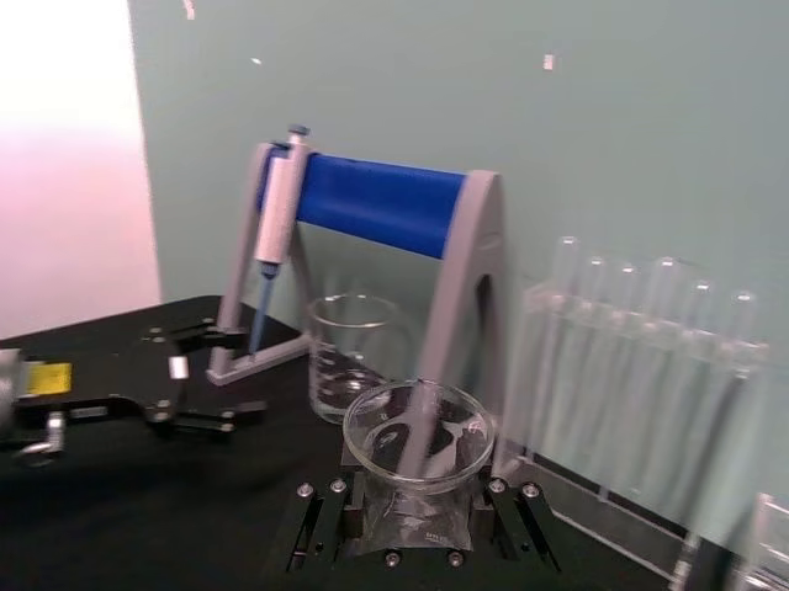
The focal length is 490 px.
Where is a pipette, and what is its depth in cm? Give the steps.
Location: (286, 171)
Opposite edges: (258, 237), (288, 243)
Span in the image = sqrt((288 - 258)^2 + (243 - 237)^2) = 31 px
Actual span: about 3.0 cm
Distance from the camera = focal length * actual span / span in the image = 490 * 3.0 / 31 = 47.4 cm
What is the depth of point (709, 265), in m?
0.350
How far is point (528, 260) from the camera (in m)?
0.450
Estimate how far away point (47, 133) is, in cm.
82.6
